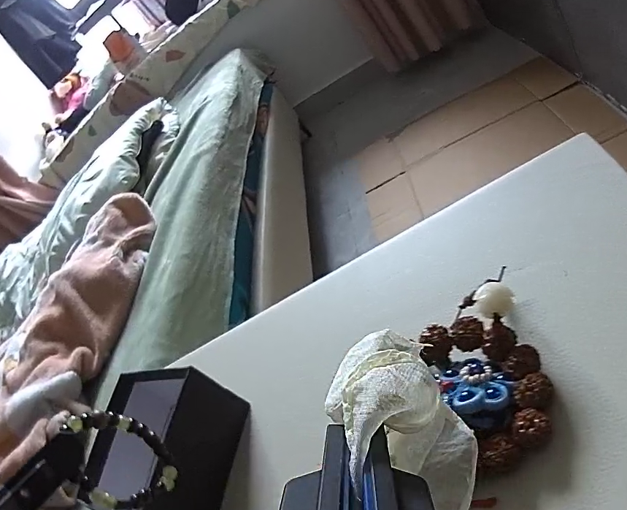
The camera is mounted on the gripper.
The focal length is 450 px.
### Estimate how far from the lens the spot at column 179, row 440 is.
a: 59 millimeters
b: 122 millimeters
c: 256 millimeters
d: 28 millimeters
c

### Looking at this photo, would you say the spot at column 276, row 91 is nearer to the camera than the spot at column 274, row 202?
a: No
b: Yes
a

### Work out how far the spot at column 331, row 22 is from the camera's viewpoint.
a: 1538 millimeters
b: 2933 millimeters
a

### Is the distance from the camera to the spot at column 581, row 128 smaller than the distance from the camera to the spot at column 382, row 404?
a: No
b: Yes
a

